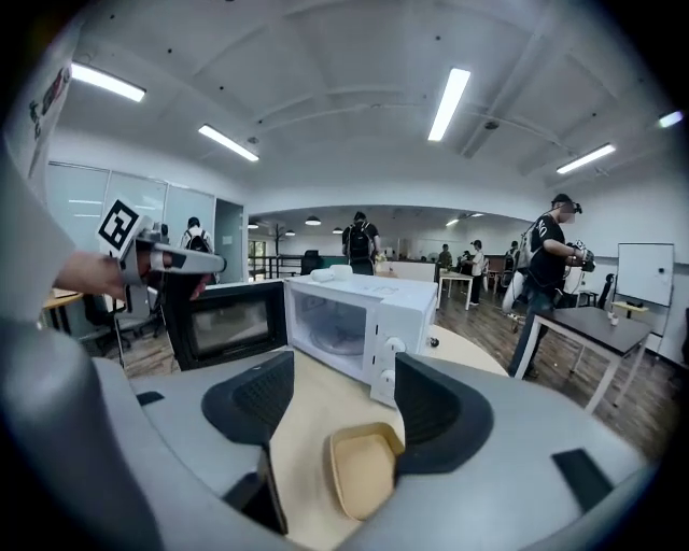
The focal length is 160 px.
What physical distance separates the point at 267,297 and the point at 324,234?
5.09 metres

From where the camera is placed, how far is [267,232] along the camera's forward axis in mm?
5175

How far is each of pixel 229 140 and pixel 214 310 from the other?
9.717 ft

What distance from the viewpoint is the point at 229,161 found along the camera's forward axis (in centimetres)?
298.2

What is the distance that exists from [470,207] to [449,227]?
2.31 metres

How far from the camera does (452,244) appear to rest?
5001 mm

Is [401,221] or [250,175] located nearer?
[250,175]

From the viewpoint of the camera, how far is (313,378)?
417 mm

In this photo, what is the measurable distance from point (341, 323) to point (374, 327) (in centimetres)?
30.8

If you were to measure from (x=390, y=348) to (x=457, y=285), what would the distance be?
263.51 inches

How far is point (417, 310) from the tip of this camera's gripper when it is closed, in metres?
0.20

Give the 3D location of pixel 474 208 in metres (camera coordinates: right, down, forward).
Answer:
(2.788, -1.426, 2.823)

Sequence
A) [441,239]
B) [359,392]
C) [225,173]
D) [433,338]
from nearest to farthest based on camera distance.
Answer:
[359,392] → [433,338] → [225,173] → [441,239]

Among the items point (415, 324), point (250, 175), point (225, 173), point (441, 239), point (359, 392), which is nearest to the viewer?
point (415, 324)

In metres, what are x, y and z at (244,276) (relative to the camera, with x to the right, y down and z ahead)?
(-2.658, 0.051, 3.908)

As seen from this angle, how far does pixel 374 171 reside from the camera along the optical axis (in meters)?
3.17

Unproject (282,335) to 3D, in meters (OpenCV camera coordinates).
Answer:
(-0.220, 0.215, 0.531)

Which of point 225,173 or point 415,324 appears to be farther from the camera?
point 225,173

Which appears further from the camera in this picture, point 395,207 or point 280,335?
point 395,207

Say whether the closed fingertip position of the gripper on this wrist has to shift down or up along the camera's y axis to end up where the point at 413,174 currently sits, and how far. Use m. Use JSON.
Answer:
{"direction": "up", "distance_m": 2.187}

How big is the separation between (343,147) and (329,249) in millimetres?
3057

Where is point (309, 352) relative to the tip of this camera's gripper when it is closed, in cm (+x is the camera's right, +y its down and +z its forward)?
(-11.2, 20.8, 39.6)

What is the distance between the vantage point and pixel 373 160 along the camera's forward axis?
10.289ft

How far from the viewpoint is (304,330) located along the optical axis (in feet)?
1.88

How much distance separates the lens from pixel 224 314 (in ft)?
1.28

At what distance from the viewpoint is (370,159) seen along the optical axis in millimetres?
3142

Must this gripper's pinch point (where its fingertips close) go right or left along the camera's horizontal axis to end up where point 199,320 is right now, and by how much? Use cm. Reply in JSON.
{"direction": "left", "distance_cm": 38.1}
